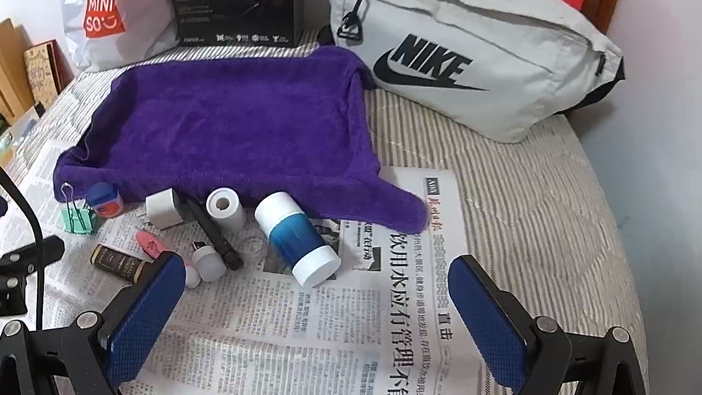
Moving the brown tube toward the grey Nike bag at pixel [462, 46]: is that a move to the left or to the right in this view? Format: JSON
Answer: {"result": "right"}
Which side of the image would the grey Nike bag at pixel [462, 46] move toward on its way to the blue-and-white bottle, the left or the right? Format: JSON
Answer: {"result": "left"}
Is the measured width of the blue-and-white bottle below 2 cm? Format: JSON
Answer: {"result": false}
Which vertical direction in the image is the grey Nike bag at pixel [462, 46] from the blue-and-white bottle? Answer up or down. Format: JSON
Answer: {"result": "up"}
With respect to the picture, does the grey Nike bag at pixel [462, 46] head down or up to reach the brown tube? Format: JSON
Answer: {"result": "down"}
